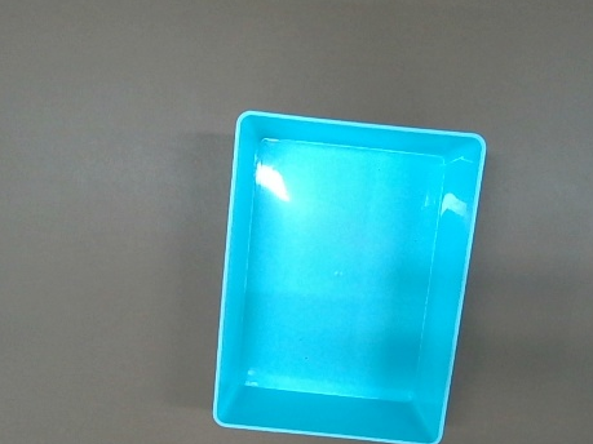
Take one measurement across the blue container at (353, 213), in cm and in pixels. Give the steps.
Real size ≈ 24.5 cm
Edge pixels: (225, 267), (463, 291)
Apparent size = √((463 − 225)² + (291 − 267)²) = 239 px
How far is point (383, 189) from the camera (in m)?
0.586
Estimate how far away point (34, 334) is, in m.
0.615
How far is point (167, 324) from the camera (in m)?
0.613
